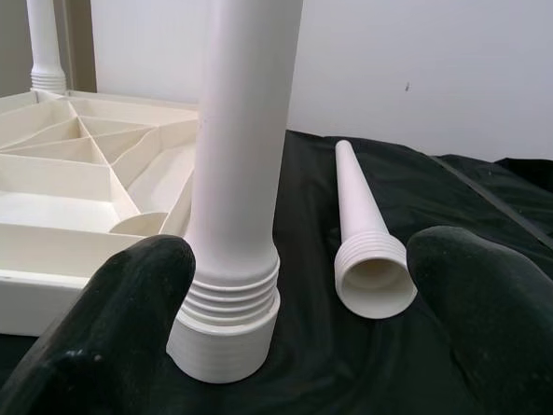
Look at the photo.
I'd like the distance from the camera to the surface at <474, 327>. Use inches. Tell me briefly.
The surface at <474, 327> is at a depth of 2.9 inches.
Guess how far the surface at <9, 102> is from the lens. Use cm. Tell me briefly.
Seen from the camera, the surface at <9, 102> lies at a depth of 45.1 centimeters.
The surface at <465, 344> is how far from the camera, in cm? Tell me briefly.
The depth of the surface at <465, 344> is 7.7 centimeters.
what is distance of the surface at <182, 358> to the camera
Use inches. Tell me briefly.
The distance between the lens and the surface at <182, 358> is 6.3 inches.
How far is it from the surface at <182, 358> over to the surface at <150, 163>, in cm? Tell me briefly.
Measured in 3D, the distance from the surface at <182, 358> to the surface at <150, 163> is 27.4 centimeters.
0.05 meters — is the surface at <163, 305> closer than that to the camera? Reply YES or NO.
NO.
